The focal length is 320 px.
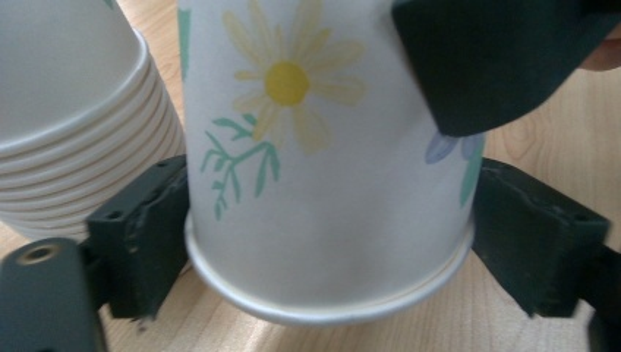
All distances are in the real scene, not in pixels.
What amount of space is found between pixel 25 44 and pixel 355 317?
0.097 m

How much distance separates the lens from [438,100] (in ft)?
0.180

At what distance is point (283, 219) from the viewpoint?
63 mm

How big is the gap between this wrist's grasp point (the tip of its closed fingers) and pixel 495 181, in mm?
49

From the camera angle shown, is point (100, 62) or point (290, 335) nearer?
point (100, 62)

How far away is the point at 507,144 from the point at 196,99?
22.1 cm

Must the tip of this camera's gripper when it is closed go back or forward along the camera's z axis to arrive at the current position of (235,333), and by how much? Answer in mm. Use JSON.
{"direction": "forward", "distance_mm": 32}

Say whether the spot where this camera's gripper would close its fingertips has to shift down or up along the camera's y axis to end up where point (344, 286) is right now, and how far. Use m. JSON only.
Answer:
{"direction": "down", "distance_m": 0.022}

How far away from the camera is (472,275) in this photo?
0.524 feet

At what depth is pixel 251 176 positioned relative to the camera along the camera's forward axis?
6.1 cm

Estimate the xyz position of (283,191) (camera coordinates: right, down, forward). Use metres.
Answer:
(-0.005, 0.003, 0.061)

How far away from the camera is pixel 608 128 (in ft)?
0.747

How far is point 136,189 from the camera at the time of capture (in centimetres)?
7.5

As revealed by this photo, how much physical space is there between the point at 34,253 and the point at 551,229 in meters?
0.105

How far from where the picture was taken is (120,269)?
2.60 inches

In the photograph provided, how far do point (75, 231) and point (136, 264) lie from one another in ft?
0.166

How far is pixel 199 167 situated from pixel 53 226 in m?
0.073

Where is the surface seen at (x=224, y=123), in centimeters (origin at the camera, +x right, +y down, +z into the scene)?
(-1.6, -1.0, 6.0)

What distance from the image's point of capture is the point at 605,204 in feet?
0.611

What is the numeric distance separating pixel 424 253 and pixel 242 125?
47 millimetres

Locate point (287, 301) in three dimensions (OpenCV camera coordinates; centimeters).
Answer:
(-0.5, 2.8, 7.1)

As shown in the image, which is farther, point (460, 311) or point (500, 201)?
point (460, 311)

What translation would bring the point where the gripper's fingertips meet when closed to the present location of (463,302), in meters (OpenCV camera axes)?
(0.063, 0.058, 0.039)

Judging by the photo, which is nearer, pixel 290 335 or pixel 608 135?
pixel 290 335

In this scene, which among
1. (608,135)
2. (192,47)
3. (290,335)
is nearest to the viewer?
(192,47)

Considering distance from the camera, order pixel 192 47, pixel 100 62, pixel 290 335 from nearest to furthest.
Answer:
pixel 192 47
pixel 100 62
pixel 290 335

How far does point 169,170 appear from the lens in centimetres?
8.4
